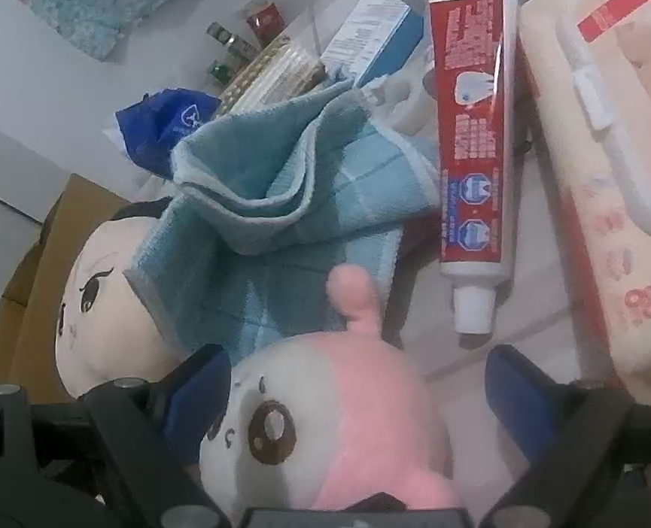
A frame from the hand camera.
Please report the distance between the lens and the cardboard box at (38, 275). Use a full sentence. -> The camera sees the cardboard box at (38, 275) at a depth of 41.6 cm.
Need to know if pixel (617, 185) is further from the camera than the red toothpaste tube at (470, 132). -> No
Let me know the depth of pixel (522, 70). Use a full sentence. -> Looking through the camera, pixel (522, 70) is about 20.8 cm away.
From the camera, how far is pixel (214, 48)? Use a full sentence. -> The photo places pixel (214, 48) at a depth of 171.4 cm.
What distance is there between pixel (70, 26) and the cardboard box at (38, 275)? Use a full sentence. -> The estimated distance from the cardboard box at (38, 275) to pixel (70, 26) is 157.6 cm.
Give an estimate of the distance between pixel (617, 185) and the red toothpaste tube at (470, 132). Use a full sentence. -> As the crow flies, pixel (617, 185) to the red toothpaste tube at (470, 132) is 7.1 cm.
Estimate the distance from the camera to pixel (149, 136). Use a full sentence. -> The camera's distance to pixel (149, 136) comes out to 28.2 cm.
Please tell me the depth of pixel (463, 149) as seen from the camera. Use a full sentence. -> The distance between the lens and pixel (463, 149) is 19.9 cm.
